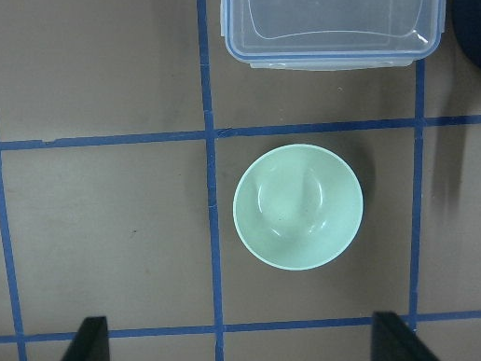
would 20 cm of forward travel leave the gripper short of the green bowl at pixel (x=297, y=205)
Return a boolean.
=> true
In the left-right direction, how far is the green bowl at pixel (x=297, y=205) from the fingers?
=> right: 3.7 in
